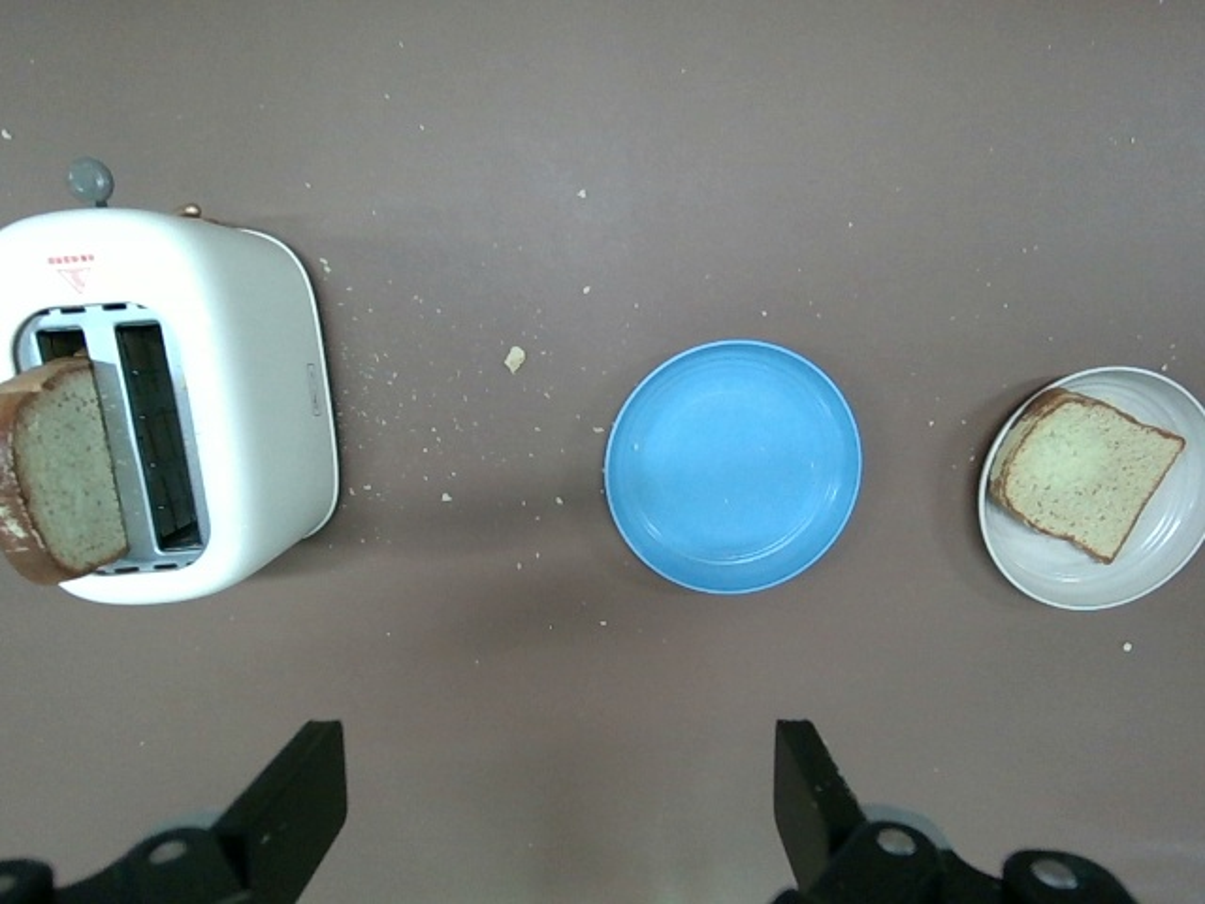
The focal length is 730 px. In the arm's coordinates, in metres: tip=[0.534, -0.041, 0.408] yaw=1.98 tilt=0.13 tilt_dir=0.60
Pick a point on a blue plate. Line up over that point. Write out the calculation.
Blue plate: pixel (735, 451)
Going straight down, the gripper lands at: (582, 427)
Error right in the picture ≈ 0.119 m
Error up in the picture ≈ -0.021 m
Picture right, in the arm's axes = (cos(yaw), sin(yaw)) = (cos(1.98), sin(1.98)) = (-0.398, 0.917)
Picture up, in the arm's axes = (-sin(yaw), cos(yaw)) = (-0.917, -0.398)
Move = error right * picture right + error up * picture up = 0.119 * (-0.398, 0.917) + (-0.021) * (-0.917, -0.398) = (-0.028, 0.117) m
Goal = tip + move = (0.534, -0.041) + (-0.028, 0.117) = (0.506, 0.076) m
Length of the move = sqrt((-0.028)^2 + 0.117^2) = 0.120 m
Lined up before the move (within 0.02 m)? 0.120 >= 0.02, so no
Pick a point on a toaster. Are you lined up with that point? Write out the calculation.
Toaster: pixel (191, 311)
Going straight down, the gripper lands at: (582, 427)
Error right in the picture ≈ -0.209 m
Error up in the picture ≈ 0.095 m
Picture right, in the arm's axes = (cos(yaw), sin(yaw)) = (cos(1.98), sin(1.98)) = (-0.398, 0.917)
Picture up, in the arm's axes = (-sin(yaw), cos(yaw)) = (-0.917, -0.398)
Move = error right * picture right + error up * picture up = -0.209 * (-0.398, 0.917) + 0.095 * (-0.917, -0.398) = (-0.004, -0.229) m
Goal = tip + move = (0.534, -0.041) + (-0.004, -0.229) = (0.530, -0.270) m
Length of the move = sqrt((-0.004)^2 + (-0.229)^2) = 0.229 m
Lined up (within 0.02 m)? 0.229 >= 0.02, so no
